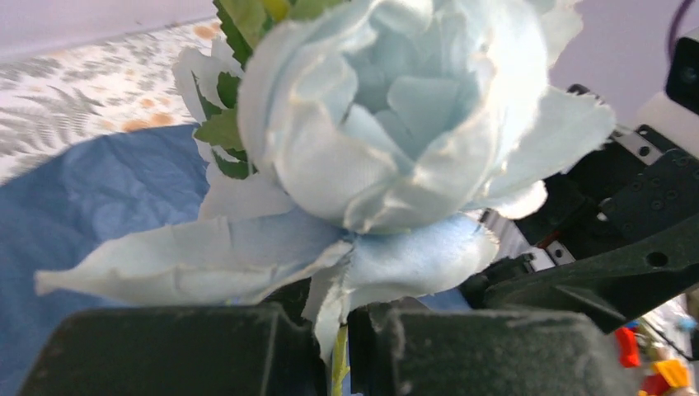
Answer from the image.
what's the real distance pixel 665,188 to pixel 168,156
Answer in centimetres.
About 51.9 centimetres.
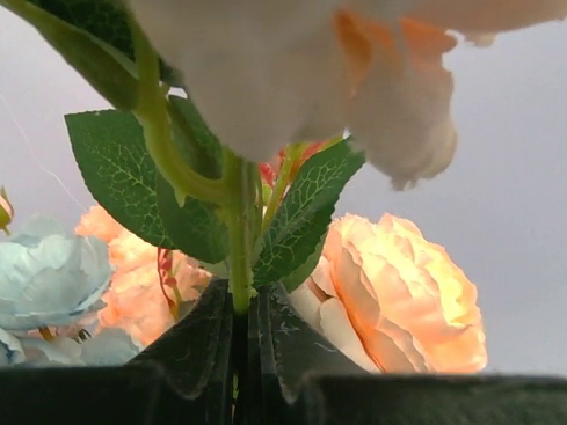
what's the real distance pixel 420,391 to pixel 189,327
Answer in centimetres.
About 7.0 centimetres.
